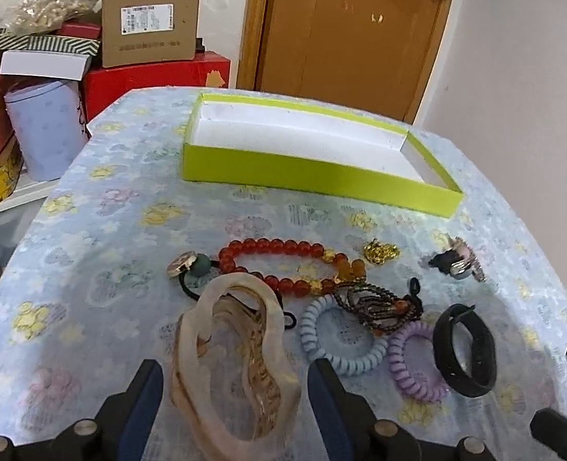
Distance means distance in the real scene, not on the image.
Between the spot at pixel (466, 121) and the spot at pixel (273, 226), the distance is 1.442 m.
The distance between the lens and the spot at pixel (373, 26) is 1.014 m.
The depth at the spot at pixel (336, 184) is 0.275 m.
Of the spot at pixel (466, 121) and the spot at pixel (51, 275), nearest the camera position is the spot at pixel (51, 275).
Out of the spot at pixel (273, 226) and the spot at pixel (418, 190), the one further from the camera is the spot at pixel (418, 190).
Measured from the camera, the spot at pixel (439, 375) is 0.166 m away.
